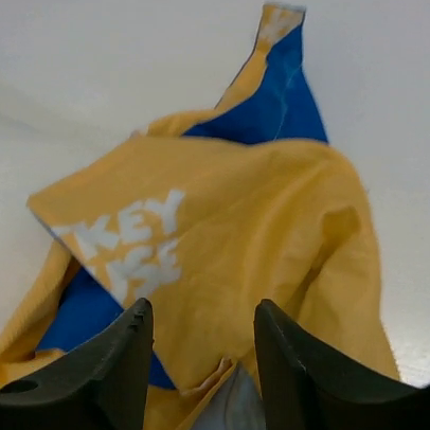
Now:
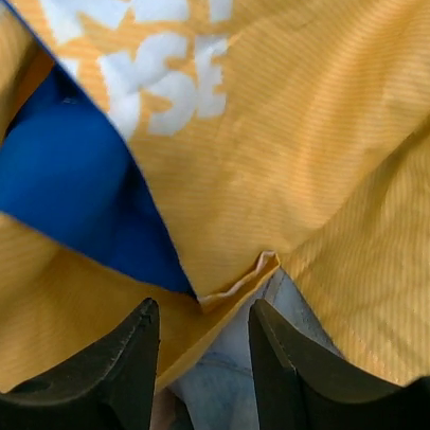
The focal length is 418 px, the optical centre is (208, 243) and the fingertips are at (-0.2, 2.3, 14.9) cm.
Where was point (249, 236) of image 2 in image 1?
[210, 347]
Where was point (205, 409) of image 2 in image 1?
out of view
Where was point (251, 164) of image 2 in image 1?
[206, 301]
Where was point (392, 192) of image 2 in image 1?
[303, 310]
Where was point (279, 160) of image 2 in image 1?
[225, 295]
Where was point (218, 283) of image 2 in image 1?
[193, 380]
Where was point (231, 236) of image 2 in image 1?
[198, 348]
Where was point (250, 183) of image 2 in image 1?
[207, 313]
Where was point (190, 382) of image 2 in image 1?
out of view
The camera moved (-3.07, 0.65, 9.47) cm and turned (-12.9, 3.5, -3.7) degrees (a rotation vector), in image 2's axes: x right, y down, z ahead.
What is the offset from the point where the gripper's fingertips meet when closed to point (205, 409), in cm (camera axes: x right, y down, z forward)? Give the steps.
Same point in image 1: out of view, so can't triangulate
Depth by eye ≈ 19.9 cm
Right of the camera = (x - centre x) · depth / focal length = (205 - 208) · 19.9 / 418 = -0.1 cm
Down from the camera = (y - centre y) · depth / focal length = (409 - 243) · 19.9 / 418 = 7.9 cm
Offset = (right, down, depth) - fingertips = (-0.1, 7.9, 19.9) - (-0.2, 2.3, 14.9) = (0.1, 5.6, 5.0) cm
If I closed now, would that point be between the fingertips? no
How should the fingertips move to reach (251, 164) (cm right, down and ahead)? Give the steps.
Same point in image 1: (206, 301)
Lens distortion: small
Without the rotation = (206, 301) rotated by (12.9, -3.5, 3.7) degrees = (180, 205)
Disparity in x = 180 - 251 = -71 px
Pixels from centre = 180 - 208 = -28 px
Depth = (focal length · move right - pixels from centre · move ahead) / disparity = (418 · (-3.07) - (-28) · 9.47) / (-71) = (-1283.26 - (-265.16)) / (-71) = -1018.1 / (-71) = 14.3 cm
Right of the camera = (x - centre x) · depth / focal length = (251 - 208) · 14.3 / 418 = 1.5 cm
Down from the camera = (y - centre y) · depth / focal length = (164 - 243) · 14.3 / 418 = -2.7 cm
Offset = (right, down, depth) - fingertips = (1.5, -2.7, 14.3) - (-0.2, 2.3, 14.9) = (1.7, -5.0, -0.6) cm
If I closed now, would that point be between the fingertips? no
